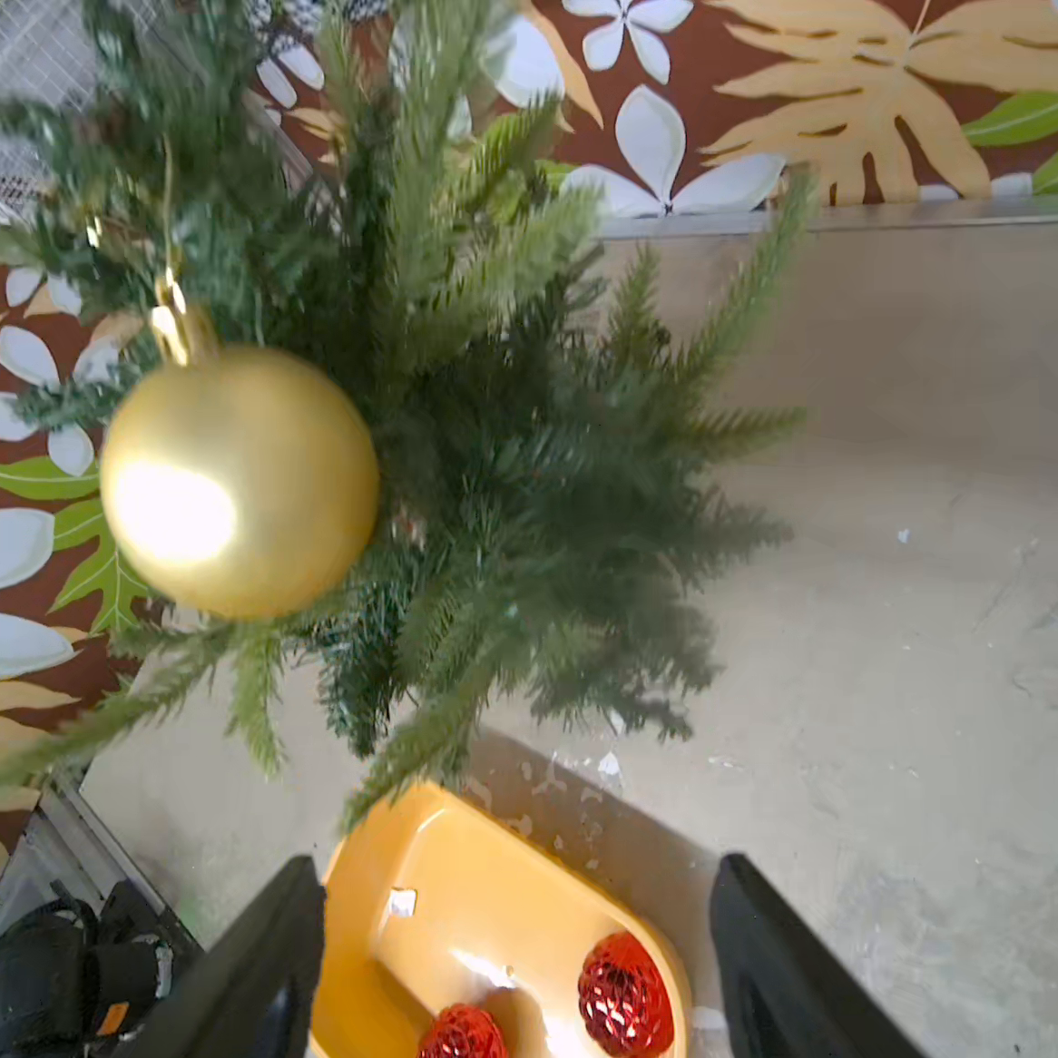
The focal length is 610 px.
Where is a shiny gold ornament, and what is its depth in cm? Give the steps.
Pixel: (240, 482)
Edges: (132, 567), (302, 360)
Size in pixels = √((302 − 132)² + (567 − 360)²) = 268 px
Actual size ≈ 5.3 cm
Distance from the camera = focal length × actual size / size in pixels = 610 × 5.3 / 268 = 12.1 cm
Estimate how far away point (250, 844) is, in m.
0.54
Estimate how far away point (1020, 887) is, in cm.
30.0
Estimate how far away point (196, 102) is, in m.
0.14
